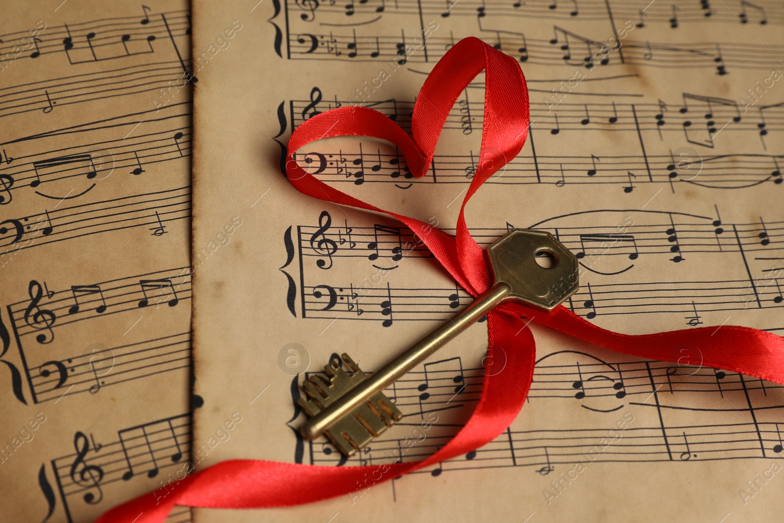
> Range to the brass key? Give it in cm.
20.4 cm
> Give the depth of the key bit teeth relative to the camera. Give it in cm.
20.4 cm
> How far is the point at (223, 68) from where the picture was taken? Give it in cm.
25.4 cm
> In this picture, how far from the camera is the point at (283, 328)? Give it in cm.
21.4 cm
> If I'm looking through this camera, how far away is the point at (561, 360)? Give it in cm.
22.3 cm
> What's the camera's distance to the point at (710, 225)? Give it in cm.
25.2 cm
